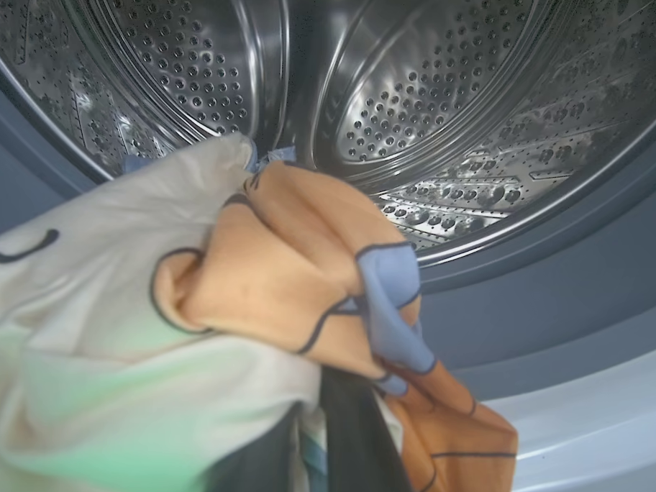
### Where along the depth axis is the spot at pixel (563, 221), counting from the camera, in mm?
181

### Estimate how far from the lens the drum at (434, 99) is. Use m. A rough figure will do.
0.43

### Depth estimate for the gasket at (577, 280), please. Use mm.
151

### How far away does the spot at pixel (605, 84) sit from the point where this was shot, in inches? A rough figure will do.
12

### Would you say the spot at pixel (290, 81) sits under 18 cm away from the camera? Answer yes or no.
No

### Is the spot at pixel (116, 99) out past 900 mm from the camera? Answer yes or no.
No

